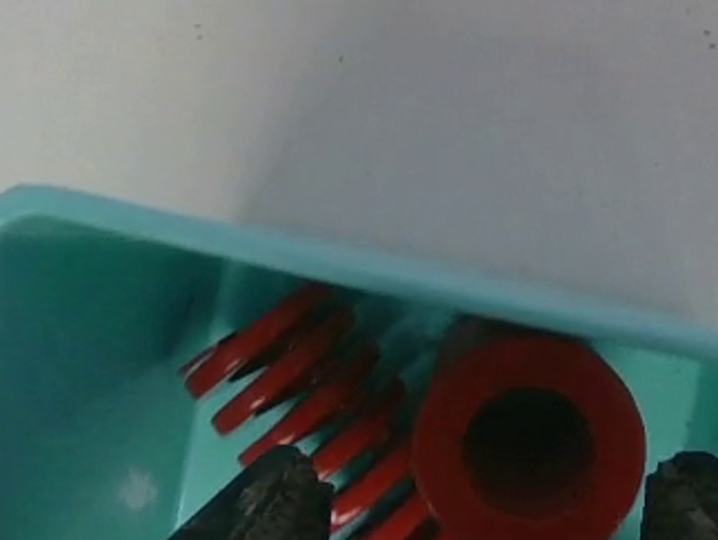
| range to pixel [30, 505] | 11.6 cm |
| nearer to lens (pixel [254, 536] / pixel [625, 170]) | Pixel [254, 536] |
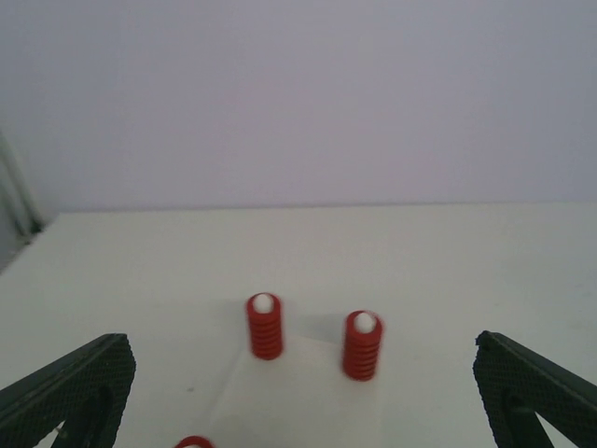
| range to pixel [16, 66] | 44.4 cm |
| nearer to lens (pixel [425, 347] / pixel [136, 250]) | Pixel [425, 347] |
